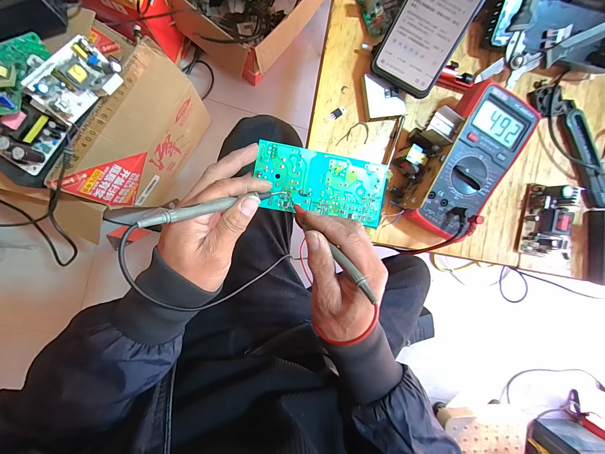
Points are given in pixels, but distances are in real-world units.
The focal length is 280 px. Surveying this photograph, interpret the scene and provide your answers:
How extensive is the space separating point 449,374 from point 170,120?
1260 millimetres

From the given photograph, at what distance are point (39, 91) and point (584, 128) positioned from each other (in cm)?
75.1

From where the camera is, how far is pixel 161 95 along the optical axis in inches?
20.88

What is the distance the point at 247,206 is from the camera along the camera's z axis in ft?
0.836

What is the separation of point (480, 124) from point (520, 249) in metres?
0.193

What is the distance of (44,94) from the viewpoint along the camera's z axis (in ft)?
1.305

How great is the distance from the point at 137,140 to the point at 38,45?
19.9 centimetres

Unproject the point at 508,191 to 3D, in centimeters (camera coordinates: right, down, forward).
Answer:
(28.9, -4.9, 38.7)

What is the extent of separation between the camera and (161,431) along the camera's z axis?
22.9 cm

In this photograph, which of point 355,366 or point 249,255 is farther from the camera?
point 249,255

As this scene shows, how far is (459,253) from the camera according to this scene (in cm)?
38.4

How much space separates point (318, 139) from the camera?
347mm

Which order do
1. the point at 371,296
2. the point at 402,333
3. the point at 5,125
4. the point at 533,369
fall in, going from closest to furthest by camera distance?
the point at 371,296 < the point at 5,125 < the point at 402,333 < the point at 533,369

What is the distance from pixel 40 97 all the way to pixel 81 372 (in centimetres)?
40.1

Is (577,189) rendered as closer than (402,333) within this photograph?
Yes

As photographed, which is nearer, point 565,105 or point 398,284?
point 565,105

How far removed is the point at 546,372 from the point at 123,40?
1.690m

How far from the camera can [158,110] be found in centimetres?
54.2

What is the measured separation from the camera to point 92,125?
0.473 meters

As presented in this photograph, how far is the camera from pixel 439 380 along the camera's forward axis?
1.044 metres

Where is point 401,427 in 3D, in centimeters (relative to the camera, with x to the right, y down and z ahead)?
(9.4, 19.1, 26.4)

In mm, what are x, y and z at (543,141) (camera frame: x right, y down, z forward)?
(340, -121, 390)

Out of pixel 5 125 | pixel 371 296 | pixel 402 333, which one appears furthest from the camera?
pixel 402 333
